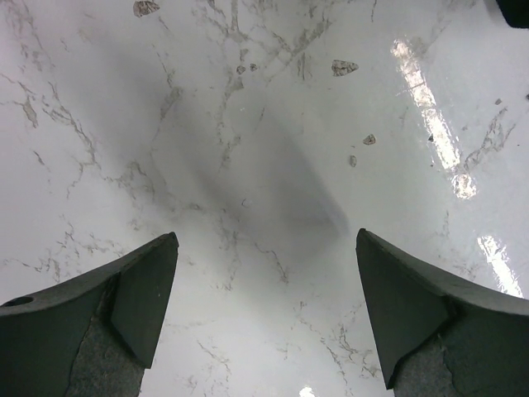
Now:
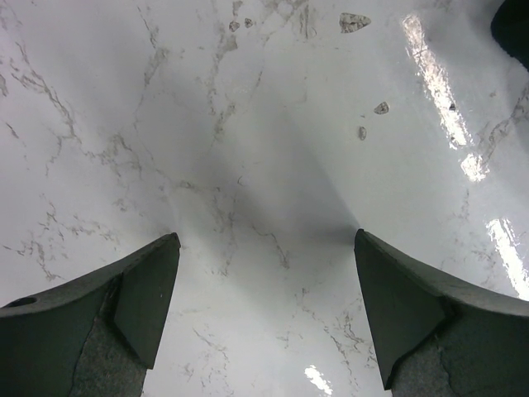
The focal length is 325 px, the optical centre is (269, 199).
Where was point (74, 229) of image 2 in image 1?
[90, 247]
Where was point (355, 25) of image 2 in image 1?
[345, 69]
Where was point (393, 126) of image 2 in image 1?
[380, 155]
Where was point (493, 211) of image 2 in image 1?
[471, 229]
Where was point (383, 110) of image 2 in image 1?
[371, 141]
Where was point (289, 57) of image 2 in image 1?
[288, 96]
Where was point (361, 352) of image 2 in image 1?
[356, 363]
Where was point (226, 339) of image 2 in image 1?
[229, 351]
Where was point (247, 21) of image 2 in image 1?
[252, 65]
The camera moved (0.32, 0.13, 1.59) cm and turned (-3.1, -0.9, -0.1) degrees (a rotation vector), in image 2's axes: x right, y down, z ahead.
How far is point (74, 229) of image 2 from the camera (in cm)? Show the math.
Same point in image 1: (90, 247)
Lens distortion: small
With the camera's turn undone = (90, 247) rotated by (3.1, 0.9, 0.1) degrees = (98, 229)
Shift in x = 98 − 74 = 24 px
Pixels from centre = 98 − 269 = -171 px
Depth = (focal length × move right − pixels from centre × move ahead) / shift = (325 × 0.32 − (-171) × 1.59) / 24 = (104 − (-271.89)) / 24 = 375.89 / 24 = 15.7 cm
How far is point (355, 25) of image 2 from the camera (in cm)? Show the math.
Same point in image 1: (345, 69)
Lens distortion: small
With the camera's turn undone = (345, 69) rotated by (3.1, 0.9, 0.1) degrees = (353, 48)
Shift in y = 48 − 25 = 23 px
Pixels from centre = 48 − 199 = -151 px
Depth = (focal length × move down − pixels from centre × move ahead) / shift = (325 × 0.13 − (-151) × 1.59) / 23 = (42.25 − (-240.09)) / 23 = 282.34 / 23 = 12.3 cm
